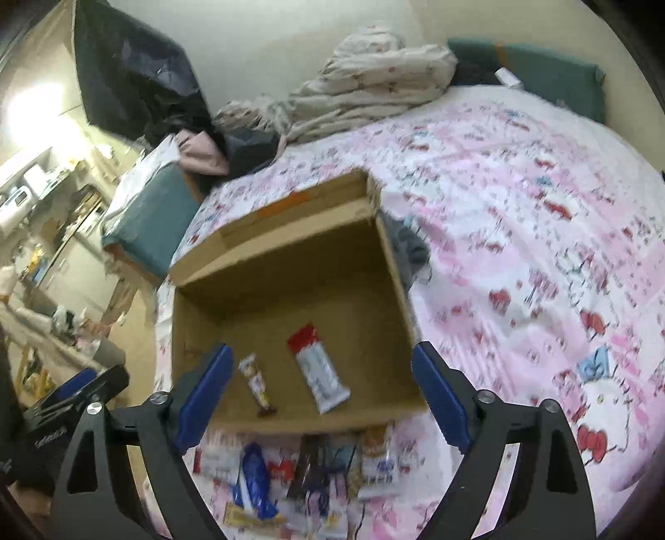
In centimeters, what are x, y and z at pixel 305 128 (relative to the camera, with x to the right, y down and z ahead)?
(-6.4, -55.8, 85.3)

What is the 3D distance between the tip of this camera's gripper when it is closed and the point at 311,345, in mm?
182

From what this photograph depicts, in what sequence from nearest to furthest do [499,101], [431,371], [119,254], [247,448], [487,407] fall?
[487,407] < [431,371] < [247,448] < [119,254] < [499,101]

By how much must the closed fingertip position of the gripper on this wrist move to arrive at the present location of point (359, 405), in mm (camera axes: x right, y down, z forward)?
(41, 109, 132)

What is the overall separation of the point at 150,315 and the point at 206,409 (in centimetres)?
88.4

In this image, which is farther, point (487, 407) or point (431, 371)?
point (431, 371)

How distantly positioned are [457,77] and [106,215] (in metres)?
1.599

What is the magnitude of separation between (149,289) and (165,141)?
0.620m

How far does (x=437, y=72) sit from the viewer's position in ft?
2.120

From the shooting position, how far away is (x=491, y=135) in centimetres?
45.9

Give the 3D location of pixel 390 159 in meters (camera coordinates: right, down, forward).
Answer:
(0.159, -0.272, 0.540)

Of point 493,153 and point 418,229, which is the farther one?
point 493,153

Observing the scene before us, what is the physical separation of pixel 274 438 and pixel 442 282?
0.297 m

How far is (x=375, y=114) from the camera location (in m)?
0.763

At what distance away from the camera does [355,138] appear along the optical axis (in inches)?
28.22

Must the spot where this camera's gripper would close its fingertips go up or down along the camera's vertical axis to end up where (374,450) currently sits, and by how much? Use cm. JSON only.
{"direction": "down", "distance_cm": 14.1}

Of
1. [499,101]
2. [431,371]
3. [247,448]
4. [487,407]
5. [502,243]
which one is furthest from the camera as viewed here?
[499,101]

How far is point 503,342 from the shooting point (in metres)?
0.229

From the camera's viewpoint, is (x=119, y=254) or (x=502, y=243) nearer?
(x=502, y=243)

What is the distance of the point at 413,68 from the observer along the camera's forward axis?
0.630 m

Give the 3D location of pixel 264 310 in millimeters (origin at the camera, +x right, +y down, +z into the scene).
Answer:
(-84, 50, 364)

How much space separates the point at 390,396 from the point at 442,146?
0.536 m

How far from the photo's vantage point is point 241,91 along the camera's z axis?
3.894ft

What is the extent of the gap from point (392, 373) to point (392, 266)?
0.420 feet

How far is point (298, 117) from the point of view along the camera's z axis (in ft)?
2.983

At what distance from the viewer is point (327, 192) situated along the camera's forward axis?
1.329ft

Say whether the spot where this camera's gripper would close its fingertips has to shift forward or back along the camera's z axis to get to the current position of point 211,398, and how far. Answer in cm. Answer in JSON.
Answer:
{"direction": "back", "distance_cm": 4.6}
